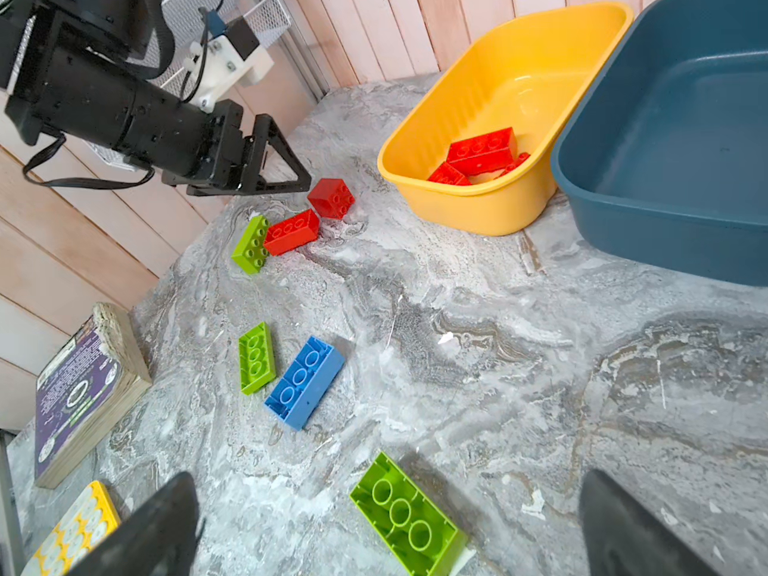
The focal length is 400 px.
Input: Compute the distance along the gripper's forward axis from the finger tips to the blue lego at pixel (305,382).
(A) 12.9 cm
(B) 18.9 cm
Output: B
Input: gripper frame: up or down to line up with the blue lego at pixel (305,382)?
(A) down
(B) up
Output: A
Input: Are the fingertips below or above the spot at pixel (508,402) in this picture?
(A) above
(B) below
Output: B
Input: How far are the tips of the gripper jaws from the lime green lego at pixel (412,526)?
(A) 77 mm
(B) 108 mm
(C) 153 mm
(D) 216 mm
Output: C
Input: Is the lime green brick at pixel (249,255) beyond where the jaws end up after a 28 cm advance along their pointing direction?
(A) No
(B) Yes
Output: B
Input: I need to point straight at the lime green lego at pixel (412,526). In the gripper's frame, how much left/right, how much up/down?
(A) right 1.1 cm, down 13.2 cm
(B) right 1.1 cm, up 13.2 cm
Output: A
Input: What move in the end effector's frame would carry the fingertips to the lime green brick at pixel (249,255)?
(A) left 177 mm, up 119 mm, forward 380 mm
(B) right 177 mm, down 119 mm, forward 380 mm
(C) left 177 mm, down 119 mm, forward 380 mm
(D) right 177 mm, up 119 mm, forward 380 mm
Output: C
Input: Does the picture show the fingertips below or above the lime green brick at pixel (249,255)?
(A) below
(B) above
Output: A
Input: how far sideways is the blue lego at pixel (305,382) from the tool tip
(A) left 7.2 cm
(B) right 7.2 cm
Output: A
